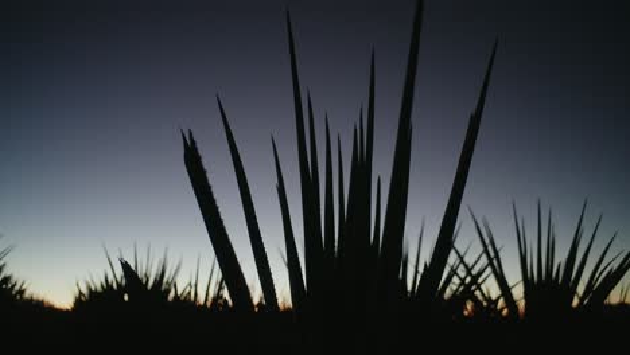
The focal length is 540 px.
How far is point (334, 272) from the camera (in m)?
1.95
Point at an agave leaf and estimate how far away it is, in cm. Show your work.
Position in the image: (455, 195)
Edges: (428, 297), (496, 42)
Size in pixels = √((496 - 428)² + (297 - 42)²) = 264 px
Physical size ≈ 85.0 cm
Depth = focal length · physical size / size in pixels = 540 · 85.0 / 264 = 173.9 cm
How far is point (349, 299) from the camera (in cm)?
188.1
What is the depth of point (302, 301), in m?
1.93
